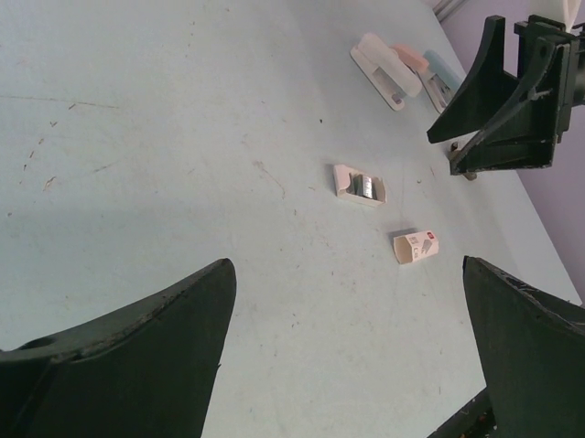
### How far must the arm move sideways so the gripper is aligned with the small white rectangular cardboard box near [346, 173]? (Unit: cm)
0.4 cm left

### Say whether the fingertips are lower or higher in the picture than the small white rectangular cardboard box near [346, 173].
lower

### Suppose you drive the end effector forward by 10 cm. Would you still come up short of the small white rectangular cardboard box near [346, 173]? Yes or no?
yes

